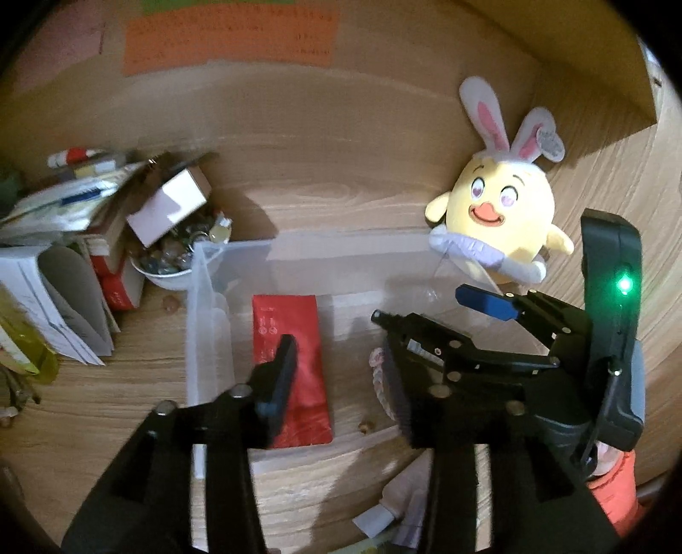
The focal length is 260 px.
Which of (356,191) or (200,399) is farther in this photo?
(356,191)

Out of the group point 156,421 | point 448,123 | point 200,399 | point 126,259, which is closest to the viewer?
point 156,421

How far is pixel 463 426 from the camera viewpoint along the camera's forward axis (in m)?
0.06

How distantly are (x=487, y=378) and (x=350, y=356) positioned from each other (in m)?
0.14

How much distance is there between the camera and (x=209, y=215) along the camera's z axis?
23.9 centimetres

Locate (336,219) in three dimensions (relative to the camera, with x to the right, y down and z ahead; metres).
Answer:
(-0.006, -0.076, 0.349)

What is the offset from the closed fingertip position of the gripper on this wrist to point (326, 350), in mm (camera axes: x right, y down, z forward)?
(-12, 34, 100)

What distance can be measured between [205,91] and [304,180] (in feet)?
0.51

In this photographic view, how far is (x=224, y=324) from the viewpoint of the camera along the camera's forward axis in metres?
0.21

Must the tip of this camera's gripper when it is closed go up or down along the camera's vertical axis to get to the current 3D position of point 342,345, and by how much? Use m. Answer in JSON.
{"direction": "down", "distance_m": 0.031}

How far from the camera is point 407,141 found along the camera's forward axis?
29.5 centimetres

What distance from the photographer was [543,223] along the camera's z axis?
0.25 meters

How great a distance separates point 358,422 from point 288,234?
0.24 m

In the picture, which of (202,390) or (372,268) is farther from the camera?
(372,268)

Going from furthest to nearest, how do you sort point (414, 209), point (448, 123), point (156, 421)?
1. point (414, 209)
2. point (448, 123)
3. point (156, 421)

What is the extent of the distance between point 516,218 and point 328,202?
23.6 centimetres

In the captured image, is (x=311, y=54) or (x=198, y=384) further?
(x=311, y=54)

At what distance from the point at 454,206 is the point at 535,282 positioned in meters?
0.15

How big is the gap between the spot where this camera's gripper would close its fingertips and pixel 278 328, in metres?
0.09

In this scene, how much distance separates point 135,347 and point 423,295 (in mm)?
319

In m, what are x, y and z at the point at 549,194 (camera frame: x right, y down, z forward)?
(0.268, -0.103, 0.245)

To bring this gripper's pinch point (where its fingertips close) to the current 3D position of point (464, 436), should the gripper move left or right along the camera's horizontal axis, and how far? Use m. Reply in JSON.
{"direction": "right", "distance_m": 0.034}

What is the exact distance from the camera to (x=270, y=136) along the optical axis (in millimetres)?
241

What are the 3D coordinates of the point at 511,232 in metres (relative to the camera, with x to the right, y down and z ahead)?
(0.202, -0.051, 0.260)

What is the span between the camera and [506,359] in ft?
0.37

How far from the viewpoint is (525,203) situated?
0.24m

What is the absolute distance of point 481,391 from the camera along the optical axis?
0.10 metres
